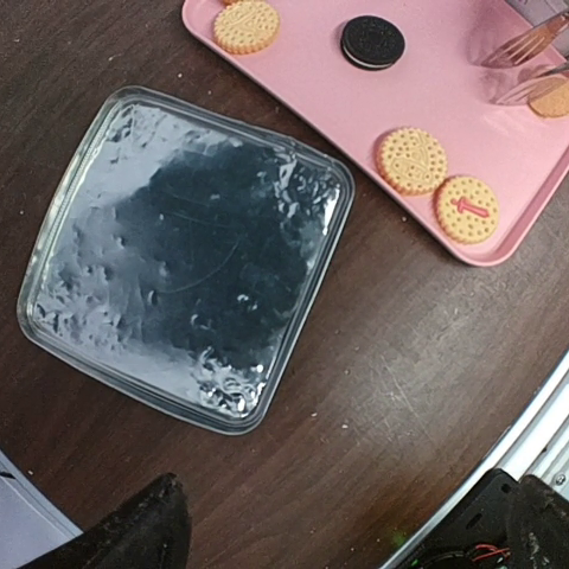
Q: If the tan cookie at 467,210 rolls and bumps the black sandwich cookie at 372,44, does the black sandwich cookie at 372,44 get pushed right or left as the camera sees it?
A: left
Q: Suppose the black sandwich cookie at 372,44 gets packed so it sits right over the tan cookie at 467,210. In the photo, does the black sandwich cookie at 372,44 move left or right?
A: right
